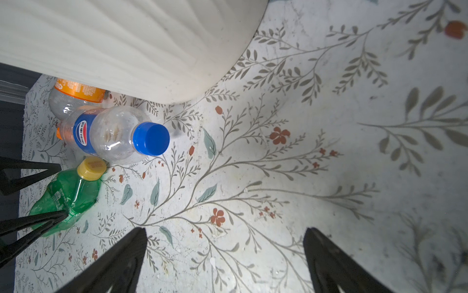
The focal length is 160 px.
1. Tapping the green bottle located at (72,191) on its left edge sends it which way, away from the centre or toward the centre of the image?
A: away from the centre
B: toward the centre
B: toward the centre
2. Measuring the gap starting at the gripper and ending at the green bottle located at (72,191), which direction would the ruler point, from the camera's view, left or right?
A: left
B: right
A: left
